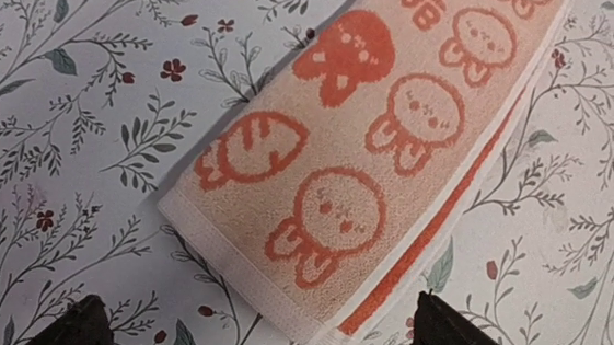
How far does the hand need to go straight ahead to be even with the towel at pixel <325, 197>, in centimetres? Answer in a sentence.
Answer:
Moving straight along its axis, the tool tip reaches the level of the towel at pixel <325, 197> after 9.5 centimetres.
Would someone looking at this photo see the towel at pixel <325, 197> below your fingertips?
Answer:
No.
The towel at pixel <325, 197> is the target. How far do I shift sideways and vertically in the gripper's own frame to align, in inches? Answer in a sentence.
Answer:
To center the towel at pixel <325, 197> on the tool axis, the gripper moves 1.3 inches right and 1.0 inches down.
